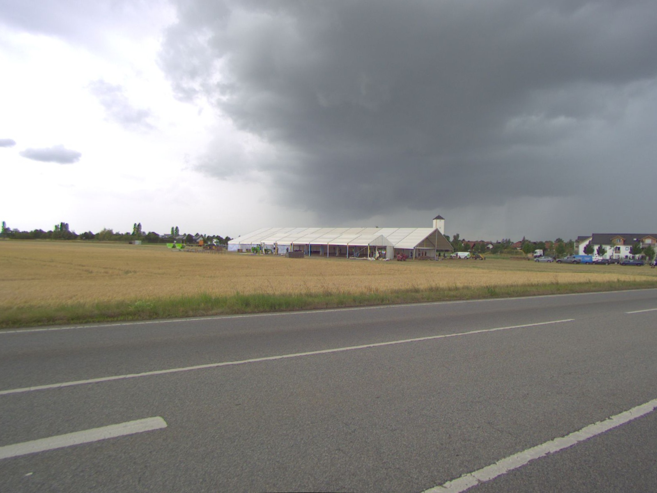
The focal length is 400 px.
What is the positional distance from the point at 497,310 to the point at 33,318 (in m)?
10.9

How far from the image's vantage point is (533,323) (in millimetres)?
8942

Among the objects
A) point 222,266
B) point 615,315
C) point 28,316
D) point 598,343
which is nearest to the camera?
point 598,343

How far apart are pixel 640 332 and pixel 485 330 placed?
3.09 m

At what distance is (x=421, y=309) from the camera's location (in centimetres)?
1081

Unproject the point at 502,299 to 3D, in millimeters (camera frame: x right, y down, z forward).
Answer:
(5746, 1690, 13645)

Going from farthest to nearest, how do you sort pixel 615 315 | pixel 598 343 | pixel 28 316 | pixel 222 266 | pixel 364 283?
pixel 222 266 → pixel 364 283 → pixel 615 315 → pixel 28 316 → pixel 598 343

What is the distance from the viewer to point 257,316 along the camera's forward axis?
9.14 metres

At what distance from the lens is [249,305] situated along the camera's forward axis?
10306 mm

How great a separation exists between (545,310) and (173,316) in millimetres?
9451

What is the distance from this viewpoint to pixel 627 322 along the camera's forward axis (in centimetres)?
932

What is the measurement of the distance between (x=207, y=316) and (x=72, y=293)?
249 inches

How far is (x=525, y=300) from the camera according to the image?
13540mm

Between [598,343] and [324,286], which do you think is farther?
[324,286]

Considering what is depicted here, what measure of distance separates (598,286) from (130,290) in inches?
830

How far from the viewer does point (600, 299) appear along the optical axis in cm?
1419

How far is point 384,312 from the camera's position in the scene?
10.0 m

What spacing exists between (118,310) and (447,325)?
7.07 meters

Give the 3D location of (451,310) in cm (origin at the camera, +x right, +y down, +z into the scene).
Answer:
(319, 159, 1070)

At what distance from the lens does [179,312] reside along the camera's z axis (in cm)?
915

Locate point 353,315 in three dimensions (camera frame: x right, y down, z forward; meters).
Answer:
(0.59, 1.55, 9.50)

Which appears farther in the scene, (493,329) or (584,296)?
(584,296)

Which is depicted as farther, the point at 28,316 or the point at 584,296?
the point at 584,296
